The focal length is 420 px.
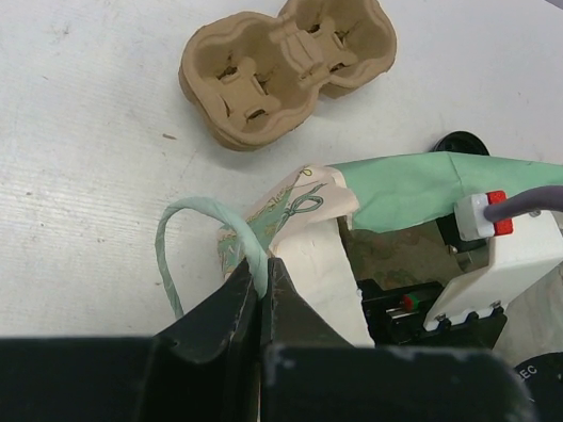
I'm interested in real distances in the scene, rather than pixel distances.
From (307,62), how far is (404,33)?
0.669ft

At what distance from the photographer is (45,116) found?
0.346 m

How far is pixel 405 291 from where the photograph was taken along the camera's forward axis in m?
0.216

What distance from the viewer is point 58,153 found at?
346 millimetres

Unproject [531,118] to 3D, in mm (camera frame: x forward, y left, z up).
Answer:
(565, -338, 125)

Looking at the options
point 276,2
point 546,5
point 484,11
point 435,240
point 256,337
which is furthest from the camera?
point 546,5

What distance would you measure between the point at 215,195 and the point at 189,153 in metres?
0.045

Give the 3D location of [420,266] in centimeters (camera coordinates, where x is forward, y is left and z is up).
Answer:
(22.4, -7.4, -3.0)

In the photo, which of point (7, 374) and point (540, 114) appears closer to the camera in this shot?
point (7, 374)

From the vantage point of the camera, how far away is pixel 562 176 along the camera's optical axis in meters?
0.191

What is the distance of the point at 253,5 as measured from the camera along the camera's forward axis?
434mm

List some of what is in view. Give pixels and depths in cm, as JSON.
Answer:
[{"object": "table", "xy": [37, 148], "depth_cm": 34.1}]

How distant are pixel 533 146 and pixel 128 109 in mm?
509

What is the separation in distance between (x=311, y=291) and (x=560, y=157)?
56.3cm

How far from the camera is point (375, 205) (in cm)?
17.5

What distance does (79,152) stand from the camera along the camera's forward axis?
0.352m

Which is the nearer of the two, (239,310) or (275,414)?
(275,414)

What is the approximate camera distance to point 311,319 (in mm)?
89
